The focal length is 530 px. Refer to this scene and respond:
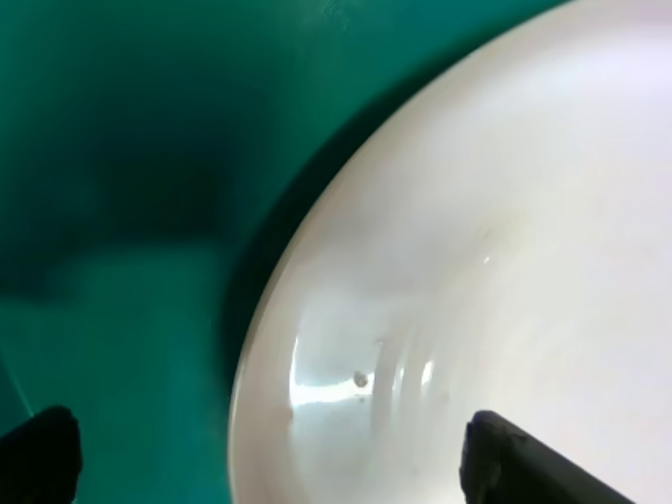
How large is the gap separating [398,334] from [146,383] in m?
0.06

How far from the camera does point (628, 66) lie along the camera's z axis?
12.3cm

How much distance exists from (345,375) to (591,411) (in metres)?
0.07

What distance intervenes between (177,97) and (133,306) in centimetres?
4.7

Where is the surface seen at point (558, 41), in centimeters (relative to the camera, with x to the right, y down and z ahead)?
(4.7, -4.4, 11.8)

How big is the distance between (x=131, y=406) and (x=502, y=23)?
0.12 metres

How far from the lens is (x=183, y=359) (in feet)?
0.40

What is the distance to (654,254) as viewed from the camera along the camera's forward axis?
0.14 meters

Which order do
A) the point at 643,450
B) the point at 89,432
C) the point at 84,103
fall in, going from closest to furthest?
the point at 84,103
the point at 89,432
the point at 643,450

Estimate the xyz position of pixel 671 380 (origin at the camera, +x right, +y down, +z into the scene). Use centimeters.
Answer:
(8.8, 3.4, 15.2)

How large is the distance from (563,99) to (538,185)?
1.9cm

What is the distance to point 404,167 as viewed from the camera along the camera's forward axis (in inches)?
4.69

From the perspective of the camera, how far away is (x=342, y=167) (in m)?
0.12

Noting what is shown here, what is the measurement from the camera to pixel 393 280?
126 millimetres

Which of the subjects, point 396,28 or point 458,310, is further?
point 458,310

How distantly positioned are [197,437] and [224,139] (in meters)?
0.07

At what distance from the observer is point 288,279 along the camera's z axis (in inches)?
4.75

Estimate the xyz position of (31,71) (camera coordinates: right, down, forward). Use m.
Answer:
(-0.060, -0.036, 0.097)

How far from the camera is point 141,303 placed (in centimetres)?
11.6

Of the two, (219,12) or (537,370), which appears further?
(537,370)

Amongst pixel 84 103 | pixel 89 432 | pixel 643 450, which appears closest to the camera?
pixel 84 103

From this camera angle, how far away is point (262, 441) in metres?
0.13
